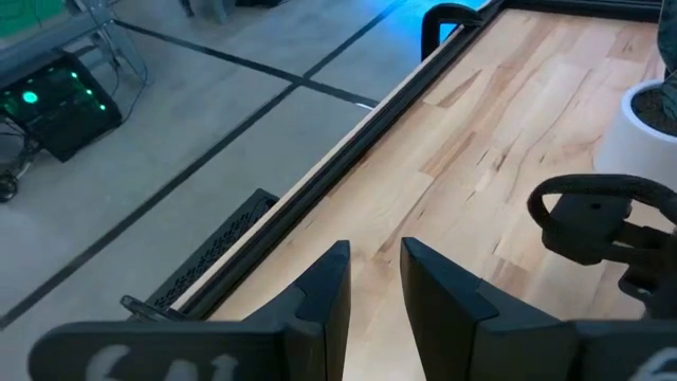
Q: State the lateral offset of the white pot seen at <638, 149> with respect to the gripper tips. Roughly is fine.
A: 25 cm to the right
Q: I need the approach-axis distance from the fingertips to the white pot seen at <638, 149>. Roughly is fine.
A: Approximately 20 cm
